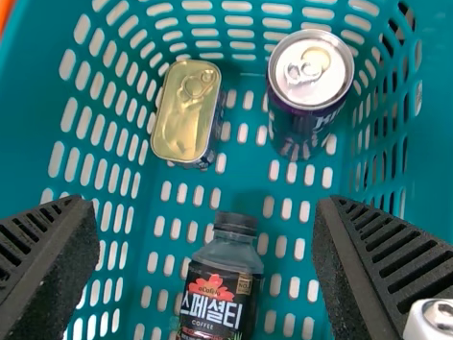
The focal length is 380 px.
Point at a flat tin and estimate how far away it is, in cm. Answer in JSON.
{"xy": [185, 112], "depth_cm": 36.0}
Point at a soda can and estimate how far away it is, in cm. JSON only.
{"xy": [310, 77], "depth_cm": 24.2}
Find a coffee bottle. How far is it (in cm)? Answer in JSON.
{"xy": [215, 317], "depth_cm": 30.3}
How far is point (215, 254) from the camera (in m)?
0.318
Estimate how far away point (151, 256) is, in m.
0.390
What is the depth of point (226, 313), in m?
0.302
